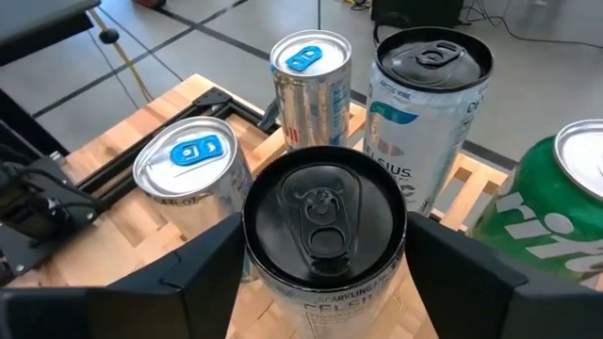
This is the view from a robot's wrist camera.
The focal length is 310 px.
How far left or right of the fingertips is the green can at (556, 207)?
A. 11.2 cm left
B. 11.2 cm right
B.

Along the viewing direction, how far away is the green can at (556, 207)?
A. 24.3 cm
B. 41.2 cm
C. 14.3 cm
C.

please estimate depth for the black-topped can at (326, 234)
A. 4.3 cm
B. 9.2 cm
B.

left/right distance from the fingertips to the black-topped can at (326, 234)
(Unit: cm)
0.2 cm left

